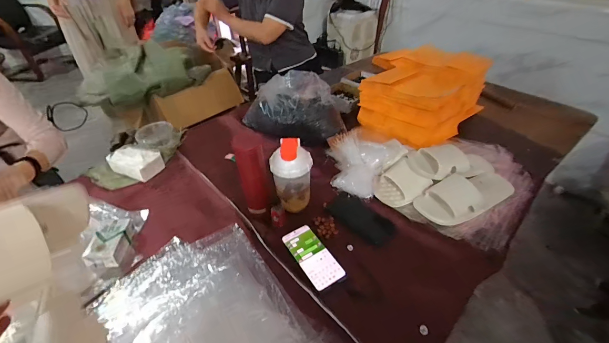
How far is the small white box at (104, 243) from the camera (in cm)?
69.6
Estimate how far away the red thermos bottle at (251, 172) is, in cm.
70.6
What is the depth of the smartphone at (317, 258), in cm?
66.7
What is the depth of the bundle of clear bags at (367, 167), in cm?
87.1
